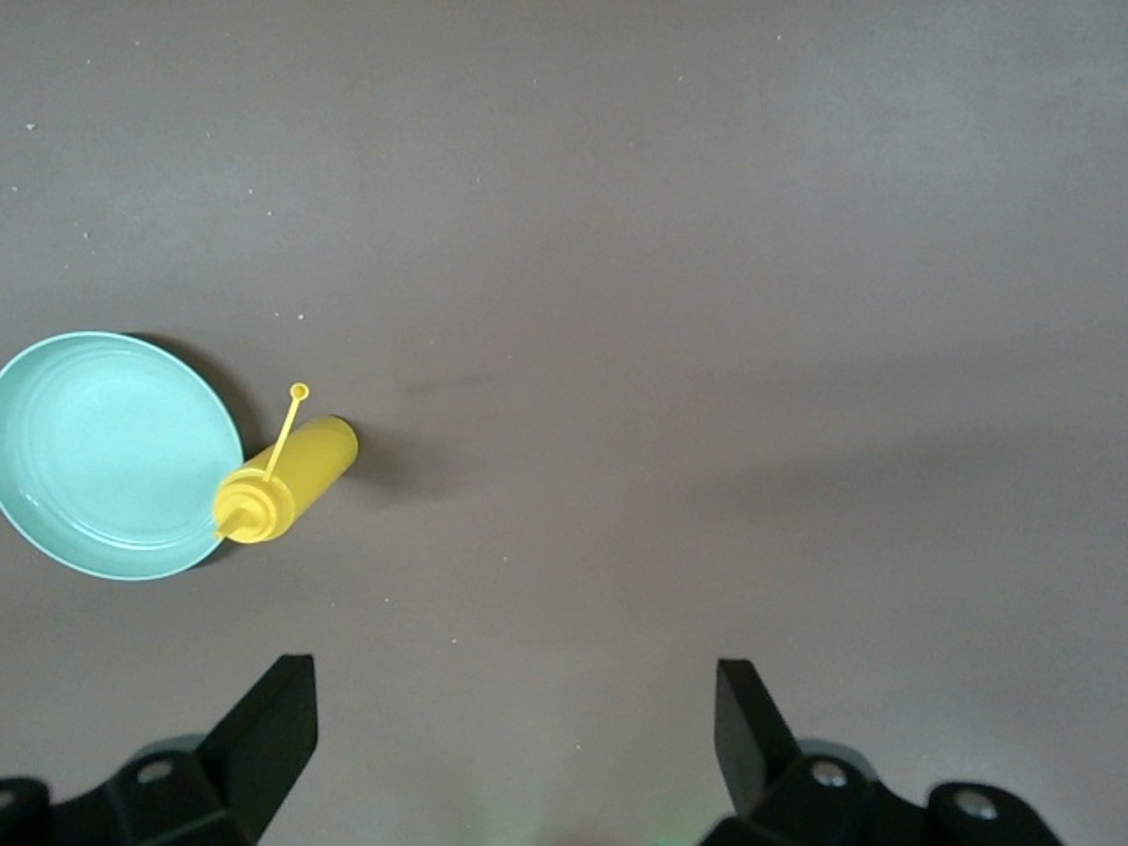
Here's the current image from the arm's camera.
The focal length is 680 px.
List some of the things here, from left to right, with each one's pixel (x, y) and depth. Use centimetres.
1. turquoise plate: [115, 455], 53.4 cm
2. yellow squeeze bottle: [270, 490], 39.5 cm

